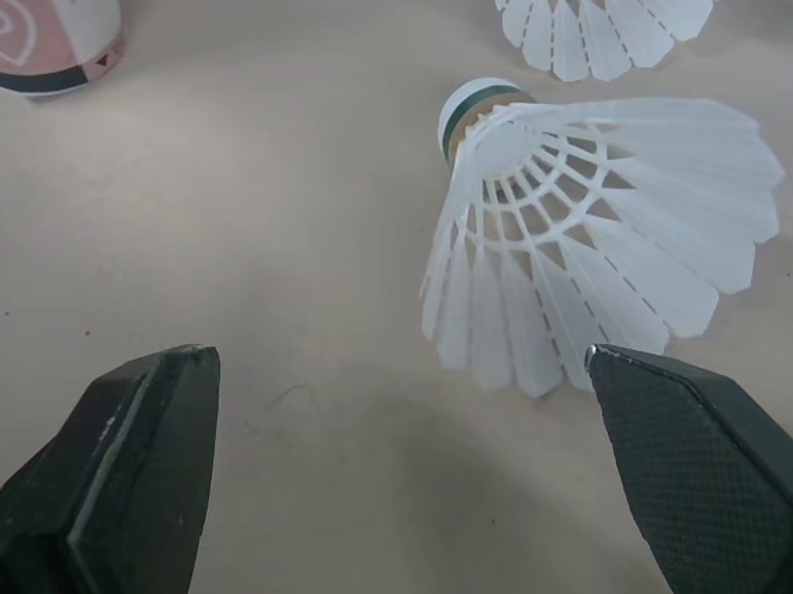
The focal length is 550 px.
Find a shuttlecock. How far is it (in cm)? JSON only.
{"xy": [600, 222], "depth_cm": 13.9}
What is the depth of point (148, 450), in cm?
6.5
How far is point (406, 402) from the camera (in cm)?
12.1
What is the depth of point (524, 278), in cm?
13.5
